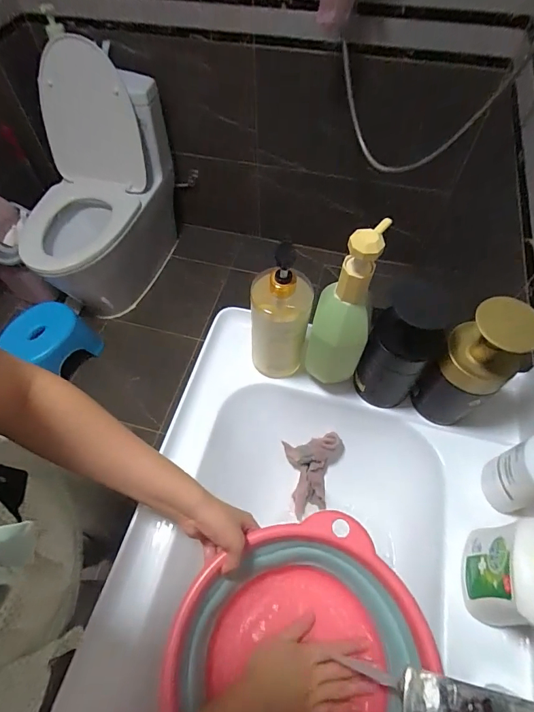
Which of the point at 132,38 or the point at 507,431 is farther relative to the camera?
the point at 132,38

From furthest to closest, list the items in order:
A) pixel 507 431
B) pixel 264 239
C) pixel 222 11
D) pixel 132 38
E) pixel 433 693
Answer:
pixel 264 239 > pixel 132 38 > pixel 222 11 > pixel 507 431 > pixel 433 693

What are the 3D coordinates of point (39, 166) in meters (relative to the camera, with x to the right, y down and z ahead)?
(-0.903, -0.754, 1.548)

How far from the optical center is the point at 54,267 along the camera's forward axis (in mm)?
1347

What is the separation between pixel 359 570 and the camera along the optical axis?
0.464 meters

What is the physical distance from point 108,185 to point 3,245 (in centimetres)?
45.5

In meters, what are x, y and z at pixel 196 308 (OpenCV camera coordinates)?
(-0.330, -0.224, 1.856)

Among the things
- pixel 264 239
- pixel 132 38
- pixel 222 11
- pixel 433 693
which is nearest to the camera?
pixel 433 693

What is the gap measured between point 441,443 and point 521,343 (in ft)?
0.706

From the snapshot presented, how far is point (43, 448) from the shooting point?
38.7 cm

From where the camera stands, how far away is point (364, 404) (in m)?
0.587

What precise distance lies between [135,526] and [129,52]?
5.297ft

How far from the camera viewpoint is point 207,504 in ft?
1.420

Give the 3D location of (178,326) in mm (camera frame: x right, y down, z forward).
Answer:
(-394, -130, 1758)

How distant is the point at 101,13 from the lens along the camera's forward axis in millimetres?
1492

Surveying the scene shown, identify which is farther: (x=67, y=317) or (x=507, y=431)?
(x=67, y=317)

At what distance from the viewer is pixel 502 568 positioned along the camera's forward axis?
0.404 m

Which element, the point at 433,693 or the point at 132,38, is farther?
the point at 132,38

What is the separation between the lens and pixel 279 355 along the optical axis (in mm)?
556

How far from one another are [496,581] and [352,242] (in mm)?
364

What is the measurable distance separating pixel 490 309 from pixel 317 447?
1.014ft

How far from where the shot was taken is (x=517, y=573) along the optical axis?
38.4cm

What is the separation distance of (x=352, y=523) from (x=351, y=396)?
0.593 ft
